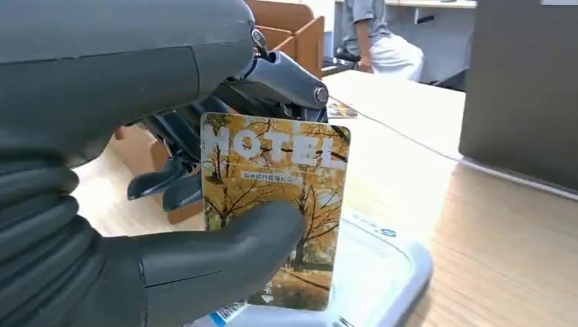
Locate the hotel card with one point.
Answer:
(274, 187)

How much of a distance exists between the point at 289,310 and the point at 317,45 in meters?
0.195

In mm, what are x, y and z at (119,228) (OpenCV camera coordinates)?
(-128, 49, 244)

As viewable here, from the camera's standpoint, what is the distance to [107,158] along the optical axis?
338 mm

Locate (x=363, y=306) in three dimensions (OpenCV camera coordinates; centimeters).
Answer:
(3.6, 6.9, 15.0)

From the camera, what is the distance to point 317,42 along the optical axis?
252 mm

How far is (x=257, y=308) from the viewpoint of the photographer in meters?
0.152

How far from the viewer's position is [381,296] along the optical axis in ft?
0.507

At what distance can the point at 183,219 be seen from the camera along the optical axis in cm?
24.8

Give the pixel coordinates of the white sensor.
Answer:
(369,297)

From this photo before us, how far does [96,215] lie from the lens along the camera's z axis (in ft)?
0.846

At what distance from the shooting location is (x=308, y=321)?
0.480 feet

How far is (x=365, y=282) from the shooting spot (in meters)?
0.162
